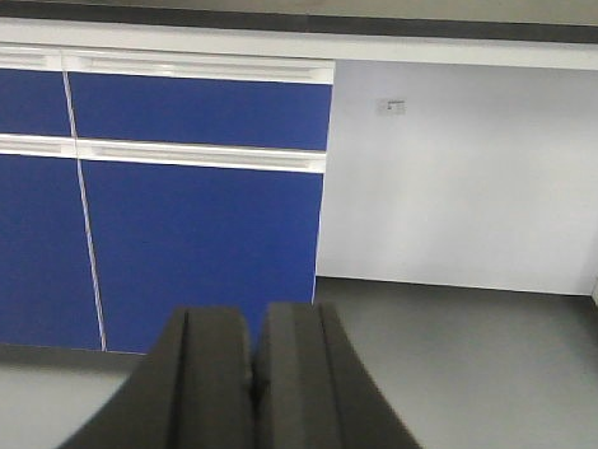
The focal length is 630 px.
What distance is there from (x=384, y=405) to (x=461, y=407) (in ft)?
3.892

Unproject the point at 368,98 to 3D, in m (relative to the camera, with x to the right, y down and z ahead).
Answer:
(0.138, -0.251, 1.251)

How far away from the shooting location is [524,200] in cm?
135.7

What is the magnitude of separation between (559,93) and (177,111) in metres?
0.748

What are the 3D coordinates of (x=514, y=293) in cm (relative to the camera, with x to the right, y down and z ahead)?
(48.3, 15.3, 147.4)

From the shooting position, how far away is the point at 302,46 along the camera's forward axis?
84.5 cm

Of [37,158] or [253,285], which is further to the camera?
[253,285]

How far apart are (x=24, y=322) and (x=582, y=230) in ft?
3.764

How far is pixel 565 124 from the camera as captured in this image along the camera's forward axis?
1.264 meters

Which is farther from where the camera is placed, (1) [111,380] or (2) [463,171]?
(2) [463,171]

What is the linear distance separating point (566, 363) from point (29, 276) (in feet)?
3.417

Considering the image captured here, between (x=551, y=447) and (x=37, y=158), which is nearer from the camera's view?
(x=37, y=158)

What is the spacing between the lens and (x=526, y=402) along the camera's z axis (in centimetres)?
121.9

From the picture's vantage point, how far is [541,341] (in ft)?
4.441

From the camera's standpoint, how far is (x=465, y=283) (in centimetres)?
148.0

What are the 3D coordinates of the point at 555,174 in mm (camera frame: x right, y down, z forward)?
(518, -103, 1323)

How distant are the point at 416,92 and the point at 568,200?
0.401 m

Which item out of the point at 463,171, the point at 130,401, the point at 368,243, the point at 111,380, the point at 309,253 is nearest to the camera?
the point at 130,401

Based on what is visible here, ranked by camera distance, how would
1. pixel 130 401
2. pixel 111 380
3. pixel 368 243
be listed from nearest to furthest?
pixel 130 401 < pixel 111 380 < pixel 368 243

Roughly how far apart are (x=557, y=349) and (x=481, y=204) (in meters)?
0.326

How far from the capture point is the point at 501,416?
3.902 feet

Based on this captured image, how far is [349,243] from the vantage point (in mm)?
1439

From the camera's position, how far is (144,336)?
3.846 ft
